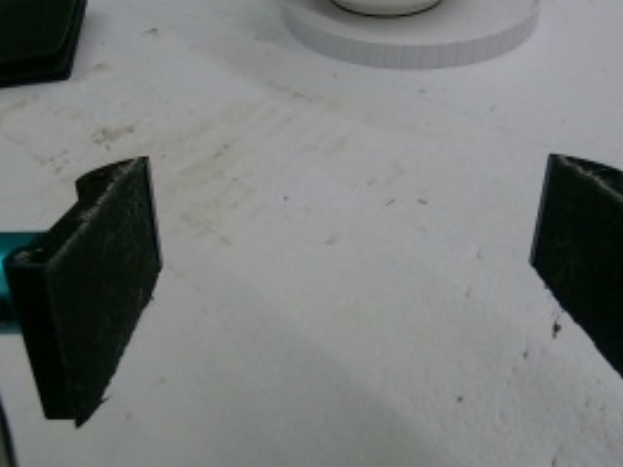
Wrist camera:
> What distance separates the spot at pixel (474, 406) from the camera? Say it as you would aloud.
fifteen centimetres
> What distance separates the spot at pixel (247, 261) from the camera? Say it as you would aloud.
twenty centimetres
> What distance separates the spot at pixel (569, 245) from the camera? Say it as you would aloud.
ten centimetres
> What distance separates the spot at pixel (34, 214) from the camera? Say it as you would aloud.
twenty-two centimetres
> What distance separates the spot at pixel (181, 285) from the camera? Say it as you would aloud.
nineteen centimetres
> What distance separates the spot at pixel (185, 280) from the camera? Say it as you would aloud.
nineteen centimetres
